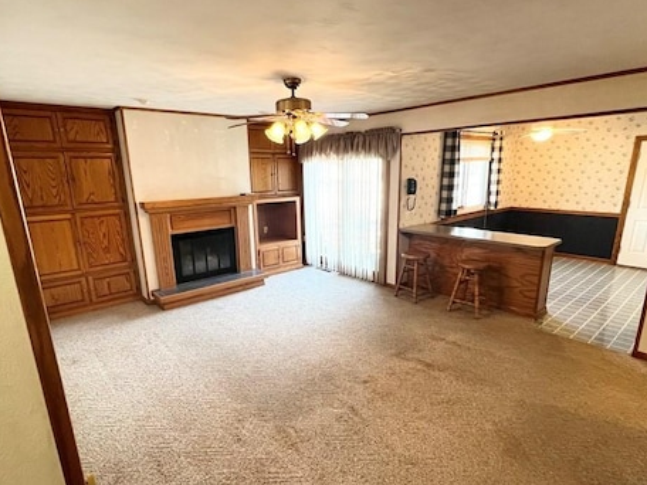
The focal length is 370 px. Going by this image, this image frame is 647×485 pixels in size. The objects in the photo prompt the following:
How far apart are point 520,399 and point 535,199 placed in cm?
537

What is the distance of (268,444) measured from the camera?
7.40 feet

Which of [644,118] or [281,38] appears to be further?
[644,118]

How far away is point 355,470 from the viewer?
6.75ft

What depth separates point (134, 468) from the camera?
2067 millimetres

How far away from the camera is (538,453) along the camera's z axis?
7.15 feet

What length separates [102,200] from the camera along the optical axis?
4.45 m

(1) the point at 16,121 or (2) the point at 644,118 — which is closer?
(1) the point at 16,121

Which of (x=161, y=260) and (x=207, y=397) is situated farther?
(x=161, y=260)

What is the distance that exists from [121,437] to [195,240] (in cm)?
301

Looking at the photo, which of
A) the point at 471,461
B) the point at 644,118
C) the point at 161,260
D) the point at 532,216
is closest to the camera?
the point at 471,461

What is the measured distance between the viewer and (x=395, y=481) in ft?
6.50

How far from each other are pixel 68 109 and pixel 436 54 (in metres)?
3.94

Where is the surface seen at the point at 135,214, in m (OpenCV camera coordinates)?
(-2.34, -0.32, 4.52)

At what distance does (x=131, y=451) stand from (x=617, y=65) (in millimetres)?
4413

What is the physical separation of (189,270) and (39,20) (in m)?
3.52

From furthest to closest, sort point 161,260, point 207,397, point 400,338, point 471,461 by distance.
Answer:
1. point 161,260
2. point 400,338
3. point 207,397
4. point 471,461

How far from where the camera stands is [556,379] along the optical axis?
2940 mm

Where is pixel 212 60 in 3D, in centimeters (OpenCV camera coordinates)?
(-75, -120, 251)

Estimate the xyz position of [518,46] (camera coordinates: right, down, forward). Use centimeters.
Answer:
(121, -120, 239)

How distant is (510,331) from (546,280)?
861 millimetres

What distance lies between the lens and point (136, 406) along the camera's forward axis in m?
2.63

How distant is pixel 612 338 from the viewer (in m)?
3.66
